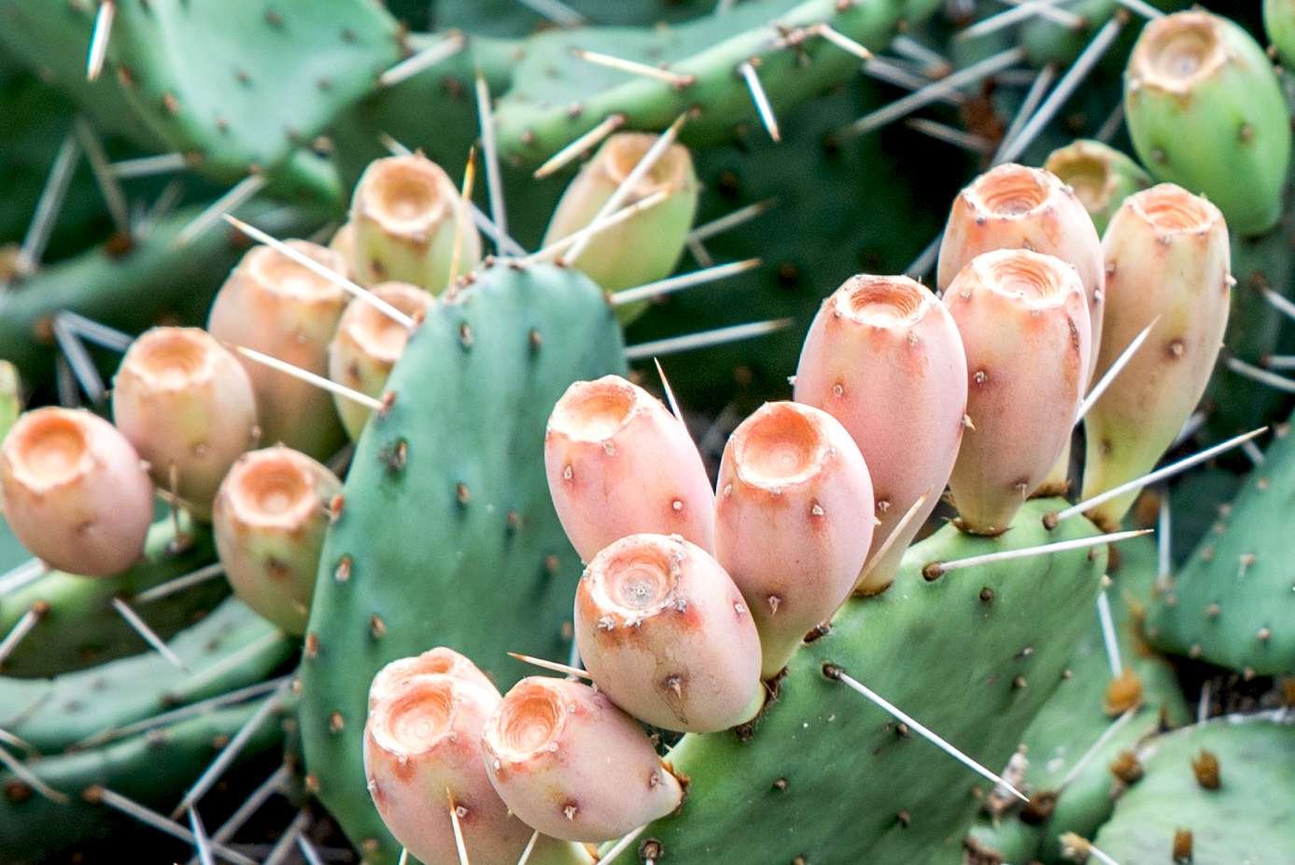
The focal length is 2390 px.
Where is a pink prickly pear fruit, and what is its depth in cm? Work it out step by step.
Position in the image: (1177, 345)
Endpoints: (1113, 526), (1188, 191)
Size in pixels = √((1188 - 1113)² + (526 - 191)²) = 343 px
Real size ≈ 6.3 cm
Distance = focal length × real size / size in pixels = 2390 × 6.3 / 343 = 43.9 cm
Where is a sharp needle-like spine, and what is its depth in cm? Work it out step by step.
Position in the image: (1028, 552)
Endpoints: (922, 570), (1150, 531)
Size in pixels = √((1150 - 922)² + (570 - 531)²) = 231 px
Real size ≈ 4.1 cm
Distance = focal length × real size / size in pixels = 2390 × 4.1 / 231 = 42.4 cm
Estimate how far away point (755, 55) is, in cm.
56.4
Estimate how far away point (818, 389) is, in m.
0.39
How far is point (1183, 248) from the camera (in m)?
0.43
